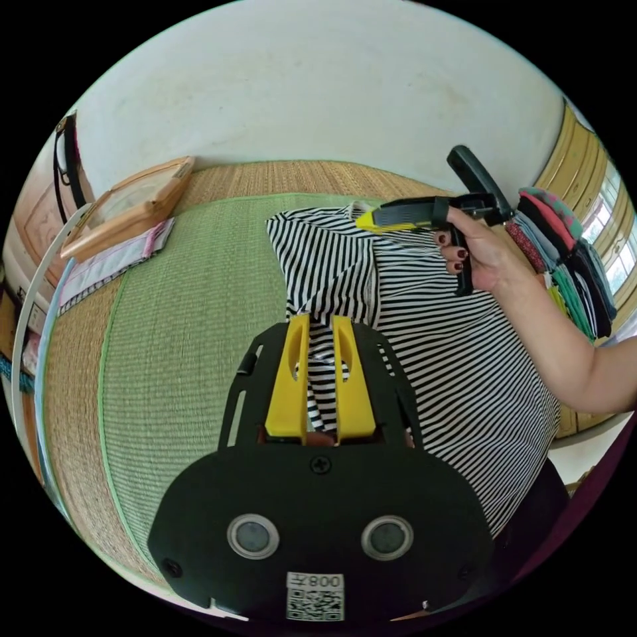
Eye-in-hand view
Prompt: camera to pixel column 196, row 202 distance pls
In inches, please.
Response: 14.0 in

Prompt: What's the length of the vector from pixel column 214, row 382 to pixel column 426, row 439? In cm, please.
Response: 29.1 cm

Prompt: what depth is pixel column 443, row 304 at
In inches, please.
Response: 12.6 in

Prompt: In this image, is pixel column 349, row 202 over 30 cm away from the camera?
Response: Yep

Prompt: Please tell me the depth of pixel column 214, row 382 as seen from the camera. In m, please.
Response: 0.204 m

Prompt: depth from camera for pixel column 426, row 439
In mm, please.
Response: 204 mm

